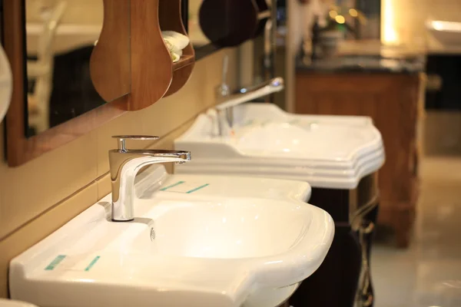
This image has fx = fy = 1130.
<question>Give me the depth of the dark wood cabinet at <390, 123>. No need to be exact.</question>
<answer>440 centimetres</answer>
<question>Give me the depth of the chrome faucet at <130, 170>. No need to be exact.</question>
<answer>226 centimetres</answer>
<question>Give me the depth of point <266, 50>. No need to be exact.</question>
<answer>386 centimetres</answer>
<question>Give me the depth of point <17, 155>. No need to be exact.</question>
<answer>201 centimetres</answer>
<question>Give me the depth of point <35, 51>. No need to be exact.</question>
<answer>205 centimetres</answer>
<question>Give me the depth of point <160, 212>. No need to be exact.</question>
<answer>239 centimetres</answer>
